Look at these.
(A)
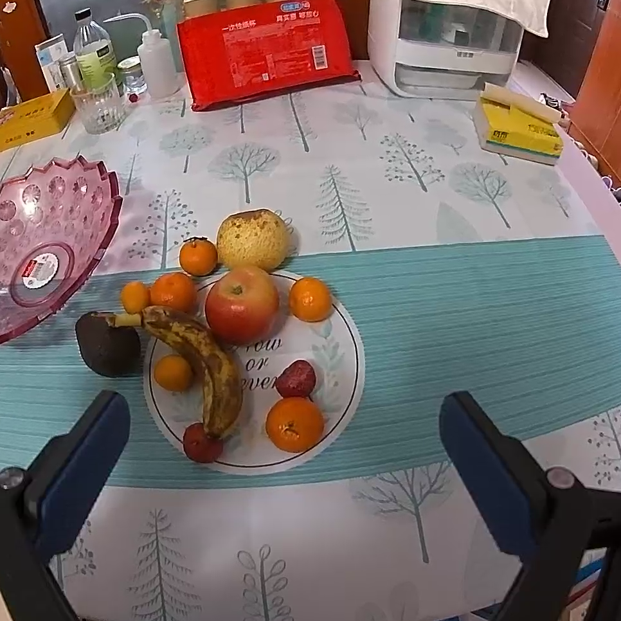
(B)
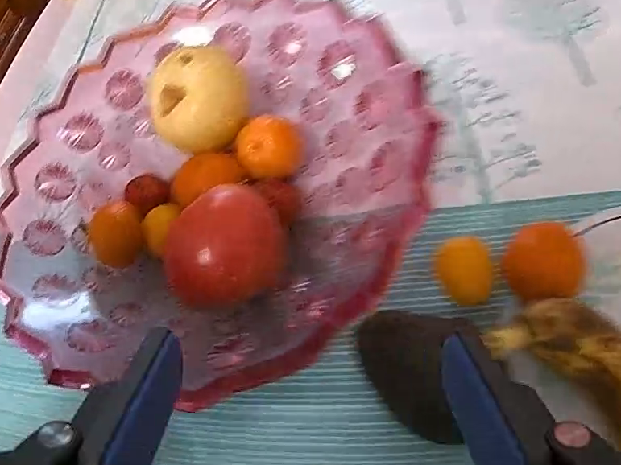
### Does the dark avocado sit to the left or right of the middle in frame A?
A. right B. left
B. left

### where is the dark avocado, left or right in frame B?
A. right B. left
A. right

